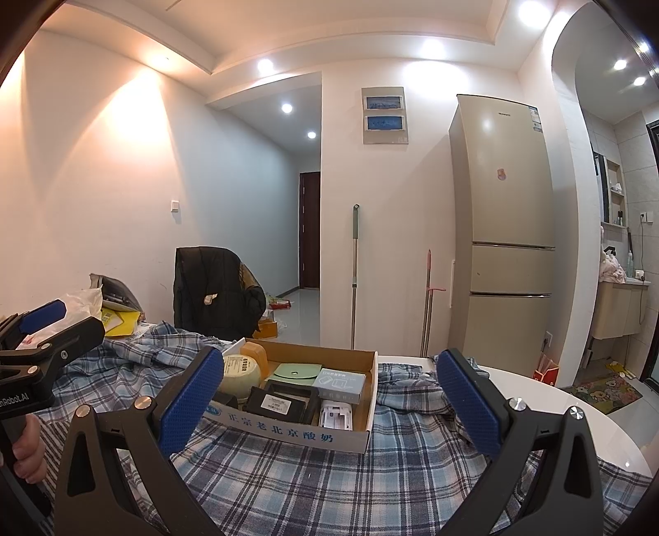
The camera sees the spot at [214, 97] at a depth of 1903 millimetres.
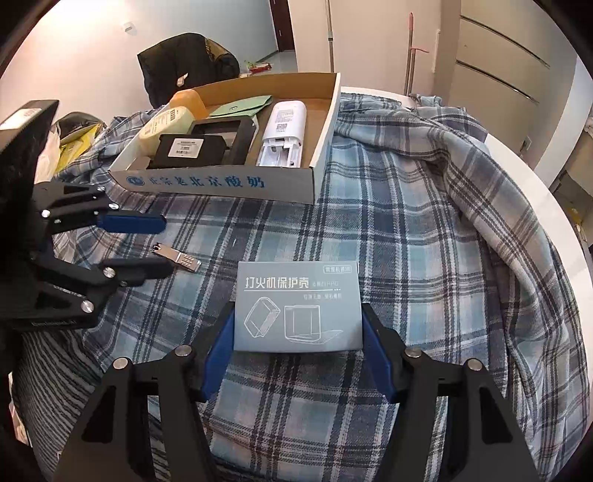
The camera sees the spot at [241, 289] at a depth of 111 millimetres.
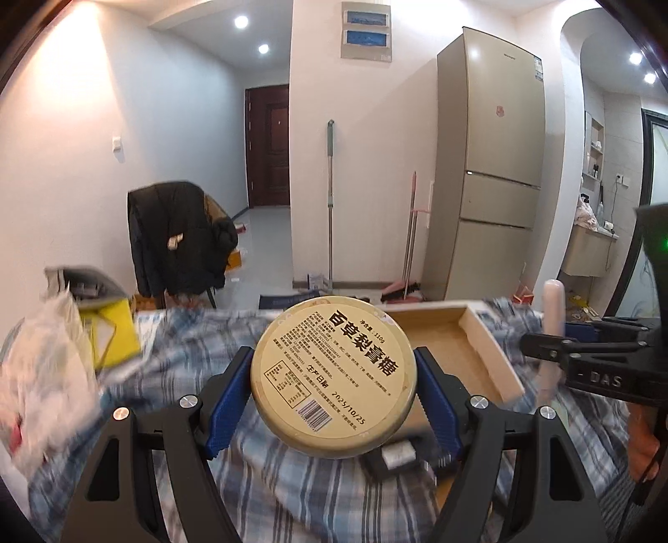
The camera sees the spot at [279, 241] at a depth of 2797 millimetres.
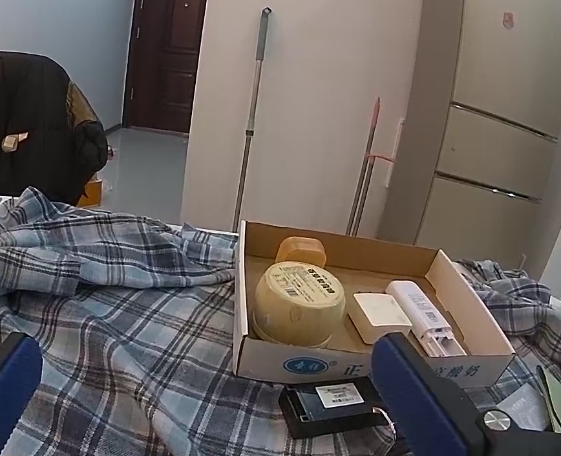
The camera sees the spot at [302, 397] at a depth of 239 millimetres.
